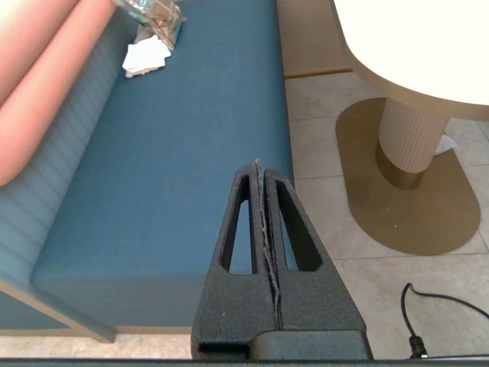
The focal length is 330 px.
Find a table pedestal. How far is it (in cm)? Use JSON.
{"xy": [411, 198], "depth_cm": 104.8}
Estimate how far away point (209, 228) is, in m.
0.65
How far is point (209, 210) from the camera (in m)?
0.68
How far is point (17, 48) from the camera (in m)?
0.65
